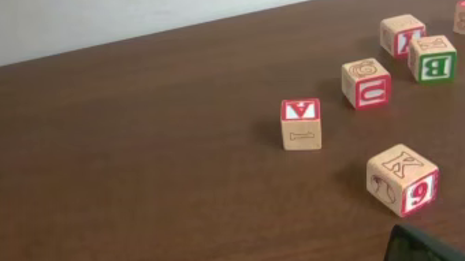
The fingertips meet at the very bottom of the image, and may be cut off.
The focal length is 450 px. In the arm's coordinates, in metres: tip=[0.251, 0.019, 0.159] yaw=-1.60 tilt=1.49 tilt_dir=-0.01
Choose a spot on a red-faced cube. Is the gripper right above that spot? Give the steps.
Red-faced cube: pixel (365, 74)
Going straight down, the gripper lands: below the image
Offset right in the image ≈ 0.141 m
Offset up in the image ≈ 0.270 m
Image right, in the arm's axes = (cos(yaw), sin(yaw)) = (cos(-1.60), sin(-1.60)) = (-0.029, -1.000)
Image up, in the arm's axes = (-sin(yaw), cos(yaw)) = (1.000, -0.029)
Move = offset right × image right + offset up × image up = 0.141 × (-0.029, -1.000) + 0.270 × (1.000, -0.029) = (0.266, -0.149) m
New position = tip + move = (0.251, 0.019) + (0.266, -0.149) = (0.517, -0.130) m
Distance to move = √(0.266² + (-0.149)²) = 0.305 m
Lined up (within 0.02 m)? 0.305 ≥ 0.02, so no
